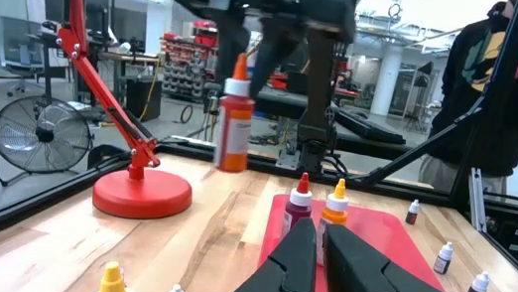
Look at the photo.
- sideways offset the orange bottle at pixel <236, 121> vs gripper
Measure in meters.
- 0.100 m to the left
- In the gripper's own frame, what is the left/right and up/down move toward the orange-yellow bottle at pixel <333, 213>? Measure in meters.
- 0.042 m to the right, then 0.133 m down
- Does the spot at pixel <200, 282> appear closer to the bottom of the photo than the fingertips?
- Yes
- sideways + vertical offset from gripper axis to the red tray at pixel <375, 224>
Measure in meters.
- 0.120 m to the right, then 0.191 m down
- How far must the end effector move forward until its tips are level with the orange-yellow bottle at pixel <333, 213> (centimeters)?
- 28.6 cm
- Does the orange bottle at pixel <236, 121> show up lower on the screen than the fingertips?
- No
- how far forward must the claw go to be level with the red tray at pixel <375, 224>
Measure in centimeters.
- 36.2 cm
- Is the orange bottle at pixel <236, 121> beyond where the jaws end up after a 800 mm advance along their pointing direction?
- No
